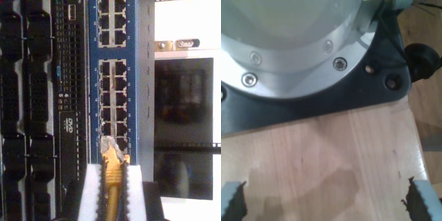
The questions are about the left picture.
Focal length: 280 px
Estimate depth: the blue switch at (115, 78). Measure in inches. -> The blue switch at (115, 78) sits about 10.2 inches away.
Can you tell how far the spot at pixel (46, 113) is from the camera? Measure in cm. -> Looks like 25.9 centimeters.
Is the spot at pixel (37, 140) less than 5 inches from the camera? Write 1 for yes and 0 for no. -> 0
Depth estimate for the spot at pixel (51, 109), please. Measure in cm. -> Estimated at 26.0 centimeters.
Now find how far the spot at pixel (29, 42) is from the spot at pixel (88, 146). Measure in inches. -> Roughly 4.3 inches in a straight line.
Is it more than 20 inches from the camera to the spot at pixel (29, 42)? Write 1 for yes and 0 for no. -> 0
